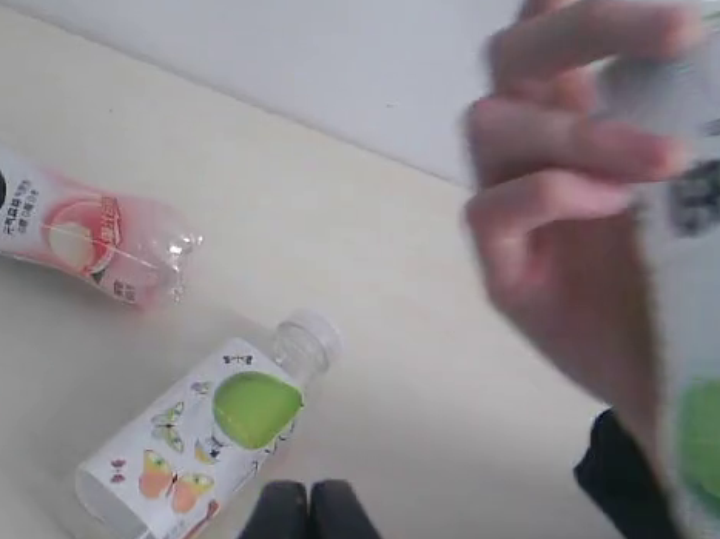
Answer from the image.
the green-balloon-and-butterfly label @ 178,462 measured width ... 2.4 inches
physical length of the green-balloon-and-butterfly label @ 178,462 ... 4.2 inches
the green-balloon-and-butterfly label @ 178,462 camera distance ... 14.5 inches
